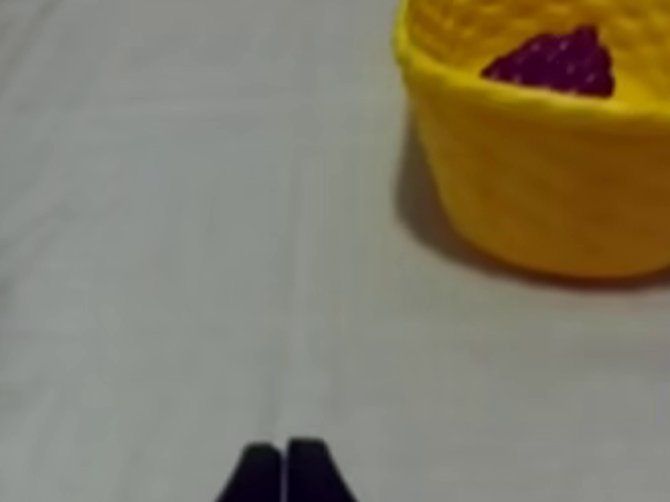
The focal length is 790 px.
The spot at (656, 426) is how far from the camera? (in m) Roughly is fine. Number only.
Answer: 0.30
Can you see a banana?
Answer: No
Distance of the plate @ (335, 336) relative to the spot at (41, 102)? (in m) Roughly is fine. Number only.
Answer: Not in frame
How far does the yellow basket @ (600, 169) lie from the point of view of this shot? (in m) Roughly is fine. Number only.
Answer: 0.29
